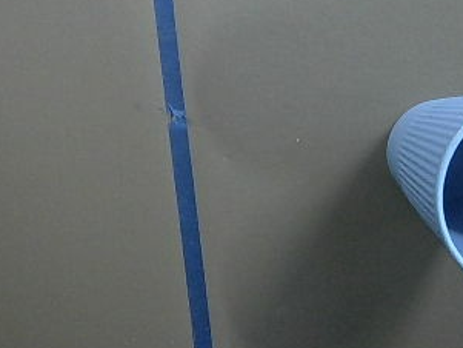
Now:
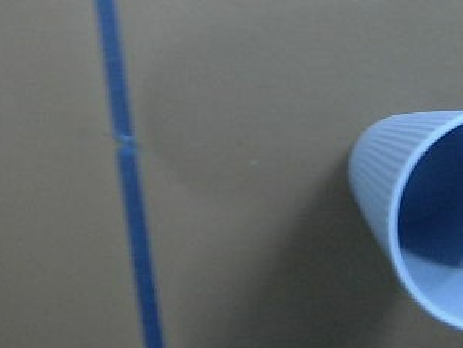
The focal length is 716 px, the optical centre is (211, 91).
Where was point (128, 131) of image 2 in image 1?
[180, 106]
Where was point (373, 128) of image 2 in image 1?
[413, 110]
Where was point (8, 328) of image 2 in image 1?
[61, 290]
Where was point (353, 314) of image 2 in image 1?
[386, 287]
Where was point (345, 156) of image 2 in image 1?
[385, 136]
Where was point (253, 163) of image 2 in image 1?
[296, 141]
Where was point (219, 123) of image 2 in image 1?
[265, 102]
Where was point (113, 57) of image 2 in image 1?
[167, 36]
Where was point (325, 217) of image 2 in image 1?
[363, 194]
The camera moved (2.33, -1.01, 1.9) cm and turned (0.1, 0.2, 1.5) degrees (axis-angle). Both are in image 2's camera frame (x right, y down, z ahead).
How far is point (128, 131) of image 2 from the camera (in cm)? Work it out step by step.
In image 1: (180, 106)
Lens distortion: small
Corrected for the turn = (180, 106) rotated by (-0.1, -0.2, -1.5) degrees = (178, 108)
Parallax in x = 178 − 128 = 50 px
Pixels from centre = 178 − 211 = -33 px
Depth = (focal length × move right − pixels from centre × move ahead) / parallax = (716 × 2.33 − (-33) × 1.9) / 50 = (1668.28 − (-62.7)) / 50 = 1730.98 / 50 = 34.6 cm
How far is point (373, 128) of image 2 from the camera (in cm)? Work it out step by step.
In image 1: (413, 110)
Lens distortion: small
Corrected for the turn = (413, 110) rotated by (-0.1, -0.2, -1.5) degrees = (411, 106)
Parallax in x = 411 − 373 = 38 px
Pixels from centre = 411 − 211 = 200 px
Depth = (focal length × move right − pixels from centre × move ahead) / parallax = (716 × 2.33 − 200 × 1.9) / 38 = (1668.28 − 380) / 38 = 1288.28 / 38 = 33.9 cm
